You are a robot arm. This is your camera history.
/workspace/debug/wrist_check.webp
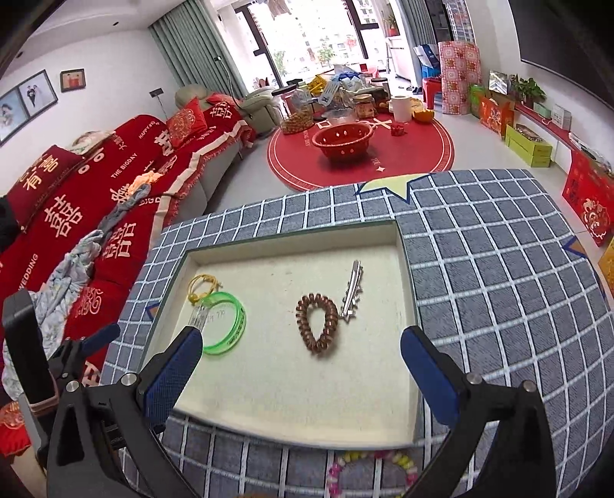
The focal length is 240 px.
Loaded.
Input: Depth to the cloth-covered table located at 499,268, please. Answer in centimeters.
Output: 18.8 cm
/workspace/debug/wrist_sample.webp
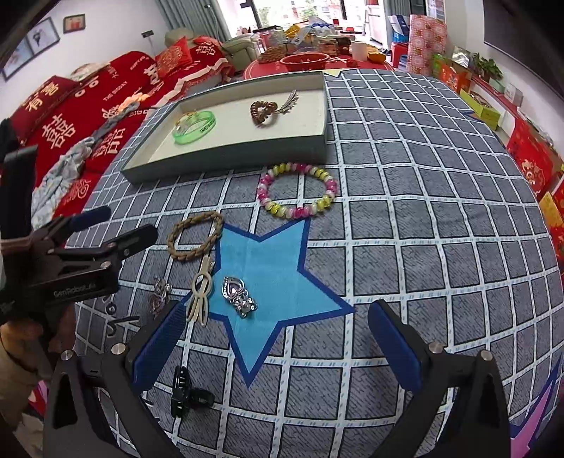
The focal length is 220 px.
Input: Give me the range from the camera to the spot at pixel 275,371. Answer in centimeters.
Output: 12.5 cm
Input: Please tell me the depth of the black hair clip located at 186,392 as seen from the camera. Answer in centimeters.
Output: 11.4 cm
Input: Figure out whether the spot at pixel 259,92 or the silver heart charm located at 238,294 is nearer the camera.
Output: the silver heart charm located at 238,294
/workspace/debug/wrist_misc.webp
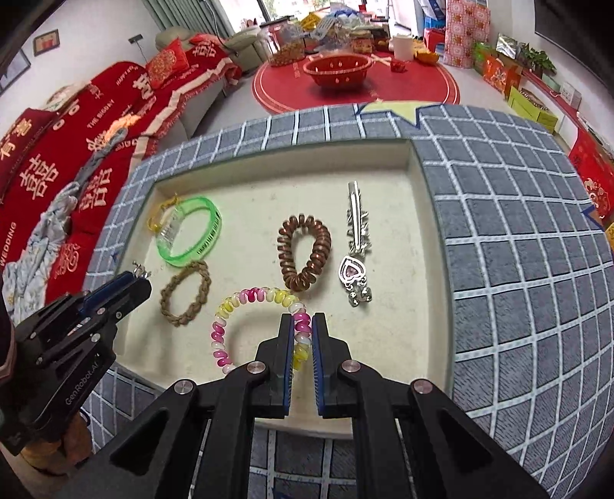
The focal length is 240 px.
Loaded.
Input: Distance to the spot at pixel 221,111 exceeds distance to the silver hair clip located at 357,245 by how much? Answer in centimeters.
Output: 138.6 cm
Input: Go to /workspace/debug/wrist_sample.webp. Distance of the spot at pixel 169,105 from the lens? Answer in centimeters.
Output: 45.1 cm
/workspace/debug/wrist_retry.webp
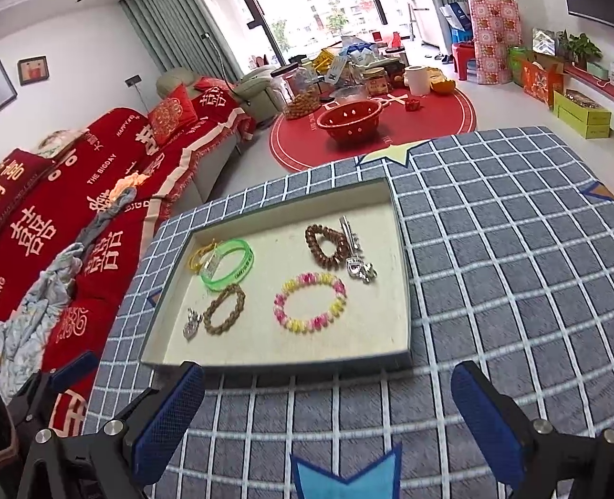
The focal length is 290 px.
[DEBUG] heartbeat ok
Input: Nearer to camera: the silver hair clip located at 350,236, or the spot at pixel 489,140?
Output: the silver hair clip located at 350,236
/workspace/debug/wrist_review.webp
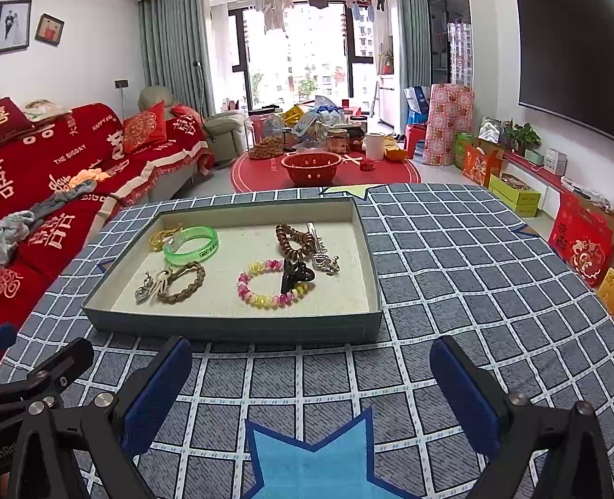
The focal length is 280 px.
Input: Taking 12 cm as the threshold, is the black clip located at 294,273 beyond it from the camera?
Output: yes
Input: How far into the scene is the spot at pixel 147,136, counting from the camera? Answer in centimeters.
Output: 178.4 cm
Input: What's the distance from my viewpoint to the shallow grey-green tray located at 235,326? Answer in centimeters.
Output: 21.0 cm
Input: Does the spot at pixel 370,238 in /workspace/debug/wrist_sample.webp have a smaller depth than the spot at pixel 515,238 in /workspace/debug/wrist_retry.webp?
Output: yes
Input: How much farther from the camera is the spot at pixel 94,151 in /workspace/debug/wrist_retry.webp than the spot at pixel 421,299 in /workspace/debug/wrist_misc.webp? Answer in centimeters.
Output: 134.2 cm
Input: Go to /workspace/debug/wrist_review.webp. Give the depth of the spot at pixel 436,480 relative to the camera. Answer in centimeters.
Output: 11.7 cm
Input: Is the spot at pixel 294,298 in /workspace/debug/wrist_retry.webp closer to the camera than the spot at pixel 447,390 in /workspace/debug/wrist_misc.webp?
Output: no
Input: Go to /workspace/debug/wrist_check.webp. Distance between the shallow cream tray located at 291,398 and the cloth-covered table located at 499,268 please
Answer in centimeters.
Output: 25.0 cm
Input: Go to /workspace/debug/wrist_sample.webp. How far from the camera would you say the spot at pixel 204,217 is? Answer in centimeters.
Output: 19.9 cm
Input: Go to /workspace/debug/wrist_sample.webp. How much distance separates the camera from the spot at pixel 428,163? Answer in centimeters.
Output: 17.9 cm
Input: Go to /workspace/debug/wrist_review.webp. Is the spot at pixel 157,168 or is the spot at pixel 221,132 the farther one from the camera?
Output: the spot at pixel 221,132
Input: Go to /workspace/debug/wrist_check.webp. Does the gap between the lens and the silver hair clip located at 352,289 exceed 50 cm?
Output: no
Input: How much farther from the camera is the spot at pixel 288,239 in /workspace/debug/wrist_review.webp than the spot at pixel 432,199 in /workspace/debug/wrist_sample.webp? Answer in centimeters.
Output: 19.9 cm
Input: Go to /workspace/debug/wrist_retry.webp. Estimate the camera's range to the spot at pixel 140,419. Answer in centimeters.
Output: 6.5 cm
